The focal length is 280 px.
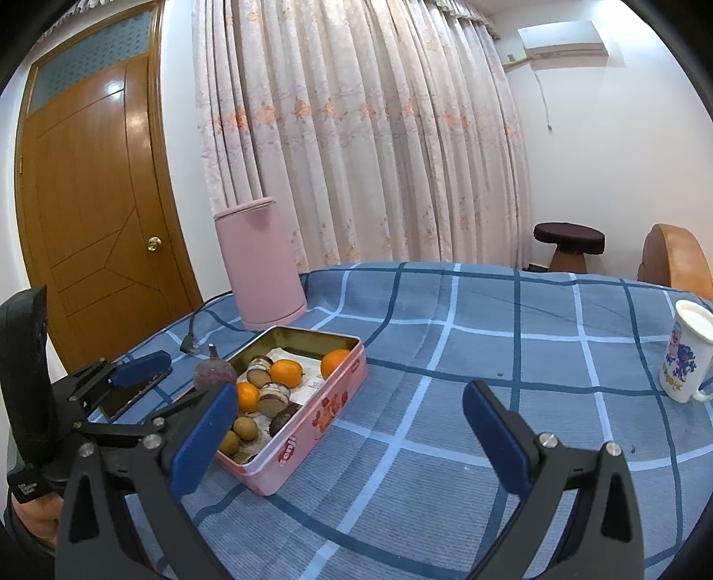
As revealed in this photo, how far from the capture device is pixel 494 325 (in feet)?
1.161

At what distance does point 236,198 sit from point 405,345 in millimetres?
906

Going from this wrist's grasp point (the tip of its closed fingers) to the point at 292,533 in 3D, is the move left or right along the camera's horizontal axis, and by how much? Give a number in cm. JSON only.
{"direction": "left", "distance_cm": 4.3}

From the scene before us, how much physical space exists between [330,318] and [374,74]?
1.347 meters

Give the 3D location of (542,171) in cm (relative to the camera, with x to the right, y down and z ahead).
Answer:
(172.2, -119.0, 174.9)

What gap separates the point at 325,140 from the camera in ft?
3.509

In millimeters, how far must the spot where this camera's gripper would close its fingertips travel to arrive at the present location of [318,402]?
127

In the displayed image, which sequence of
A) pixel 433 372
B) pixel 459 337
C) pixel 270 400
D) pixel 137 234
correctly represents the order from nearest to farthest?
1. pixel 270 400
2. pixel 433 372
3. pixel 459 337
4. pixel 137 234

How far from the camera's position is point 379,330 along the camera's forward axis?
1.364 ft

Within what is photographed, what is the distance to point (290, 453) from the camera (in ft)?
0.678

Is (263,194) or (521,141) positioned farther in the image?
(521,141)

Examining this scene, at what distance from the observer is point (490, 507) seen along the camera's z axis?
0.142 m

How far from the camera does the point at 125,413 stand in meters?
0.296

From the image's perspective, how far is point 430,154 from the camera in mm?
1319

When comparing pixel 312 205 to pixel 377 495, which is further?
pixel 312 205

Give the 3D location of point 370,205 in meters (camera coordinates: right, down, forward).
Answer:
(0.112, -0.491, 1.274)

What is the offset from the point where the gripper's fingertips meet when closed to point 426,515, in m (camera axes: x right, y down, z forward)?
(0.057, 0.119, 0.023)

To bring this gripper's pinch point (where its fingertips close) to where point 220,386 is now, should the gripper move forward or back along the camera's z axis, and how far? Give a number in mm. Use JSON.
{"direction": "back", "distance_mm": 31}

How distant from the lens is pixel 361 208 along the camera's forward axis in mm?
1276

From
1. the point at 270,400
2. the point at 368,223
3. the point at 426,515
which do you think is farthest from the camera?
the point at 368,223

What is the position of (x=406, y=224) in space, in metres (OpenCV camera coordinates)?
(0.320, -0.445, 1.426)

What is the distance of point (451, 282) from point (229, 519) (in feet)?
1.424

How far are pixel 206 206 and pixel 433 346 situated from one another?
1.061m

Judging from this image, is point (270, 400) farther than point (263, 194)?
No

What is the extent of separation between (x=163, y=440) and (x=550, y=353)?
37.9 cm

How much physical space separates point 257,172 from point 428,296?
0.914 metres

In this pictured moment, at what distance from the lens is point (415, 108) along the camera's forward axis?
1.180 m
